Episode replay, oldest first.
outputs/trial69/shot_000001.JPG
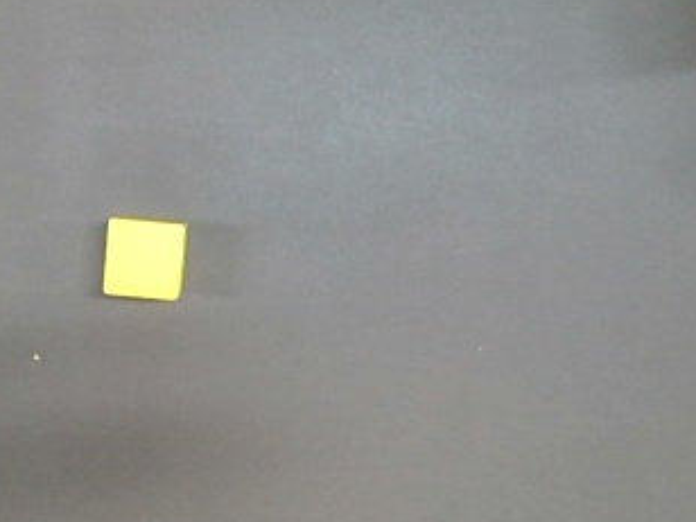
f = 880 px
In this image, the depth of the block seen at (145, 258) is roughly 21.0in.
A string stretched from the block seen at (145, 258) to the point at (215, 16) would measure 7.0in.
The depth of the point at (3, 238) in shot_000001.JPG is 22.9in.
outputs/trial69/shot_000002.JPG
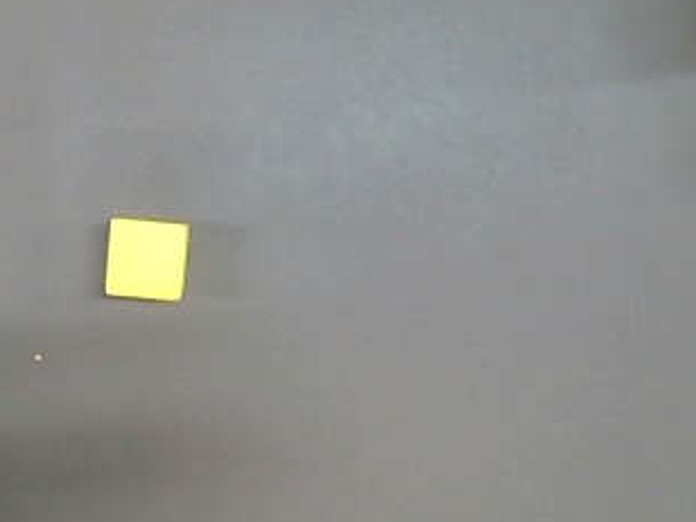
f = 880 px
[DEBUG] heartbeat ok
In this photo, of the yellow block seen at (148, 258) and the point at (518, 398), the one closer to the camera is the yellow block seen at (148, 258).
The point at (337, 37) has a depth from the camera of 23.6in.
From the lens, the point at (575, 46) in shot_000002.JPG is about 24.4in away.
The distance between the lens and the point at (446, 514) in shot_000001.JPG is 25.0in.
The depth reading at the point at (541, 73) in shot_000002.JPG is 24.3in.
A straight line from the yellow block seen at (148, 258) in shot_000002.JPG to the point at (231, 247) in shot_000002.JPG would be 3.2in long.
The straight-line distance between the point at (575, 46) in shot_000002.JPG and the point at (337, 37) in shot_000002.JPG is 6.3in.
